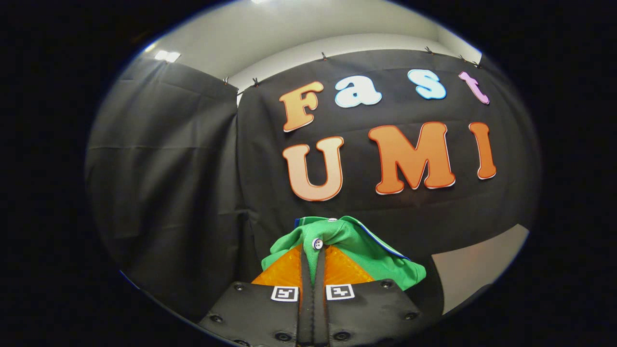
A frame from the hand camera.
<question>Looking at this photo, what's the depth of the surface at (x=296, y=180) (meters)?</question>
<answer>0.799 m</answer>
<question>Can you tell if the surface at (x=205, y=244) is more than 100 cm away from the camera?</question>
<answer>no</answer>
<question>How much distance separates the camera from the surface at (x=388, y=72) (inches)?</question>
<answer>23.4 in</answer>
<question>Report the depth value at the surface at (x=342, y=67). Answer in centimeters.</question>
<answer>70.2 cm</answer>
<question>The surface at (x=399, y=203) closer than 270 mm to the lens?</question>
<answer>no</answer>
